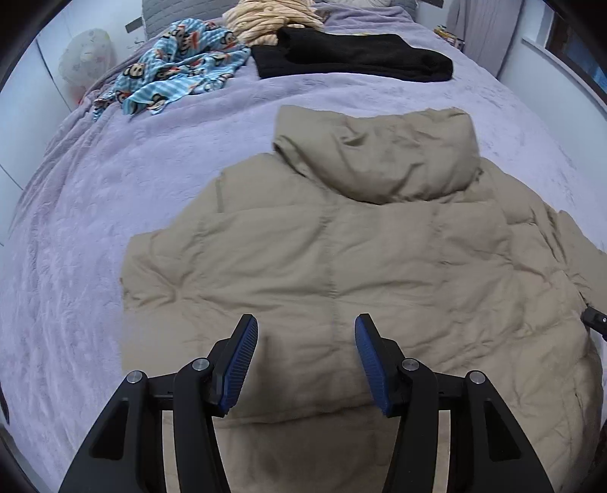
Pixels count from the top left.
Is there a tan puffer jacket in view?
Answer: yes
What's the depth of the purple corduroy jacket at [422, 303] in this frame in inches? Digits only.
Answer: not visible
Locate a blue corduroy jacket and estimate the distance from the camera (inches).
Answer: not in frame
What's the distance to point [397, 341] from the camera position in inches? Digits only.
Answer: 5.6
